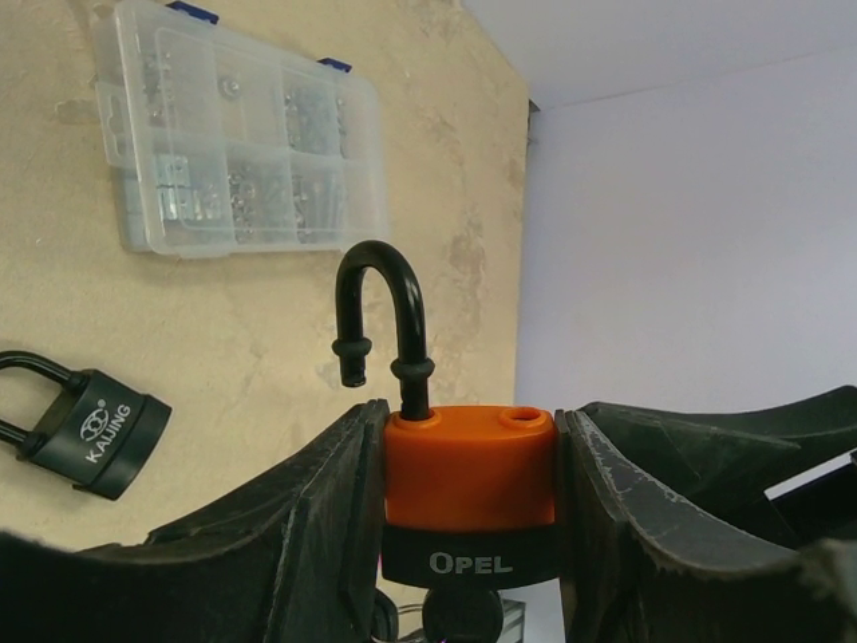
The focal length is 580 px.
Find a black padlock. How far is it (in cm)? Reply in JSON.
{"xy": [91, 441], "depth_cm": 29.1}
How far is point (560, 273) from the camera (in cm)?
84.6
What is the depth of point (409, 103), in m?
0.584
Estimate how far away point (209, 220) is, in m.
0.336
